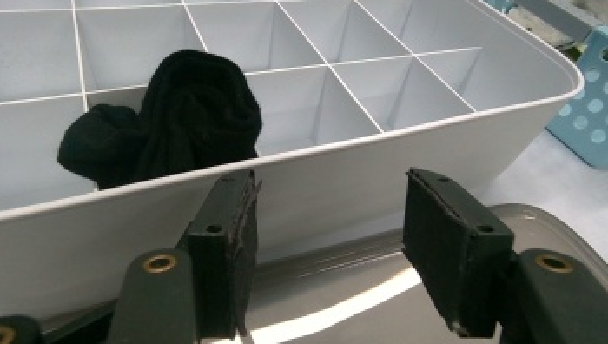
### Does the sock located at (176, 117) lie beyond 7cm of the camera? Return JSON.
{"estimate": true}

### Does the white divided tray located at (341, 172) lie beyond 9.9cm of the camera? Return JSON.
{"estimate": true}

### Does the point at (84, 174) lie beyond 30cm of the camera? Return JSON.
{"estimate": false}

### Does the point at (214, 113) lie beyond 9cm of the camera? Return JSON.
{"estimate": true}

### Does the point at (132, 238) lie beyond 6cm of the camera? Return JSON.
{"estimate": true}

### Does the point at (511, 75) lie beyond 10cm of the camera? Return JSON.
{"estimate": true}

### Can you tell me which is farther away, the point at (443, 136) or the point at (183, 299)? Return JSON.
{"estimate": "point at (443, 136)"}

### What is the distance between the point at (84, 174) and the white divided tray located at (341, 172), measured point to point in centimetres? Return JSON.
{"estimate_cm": 9.2}

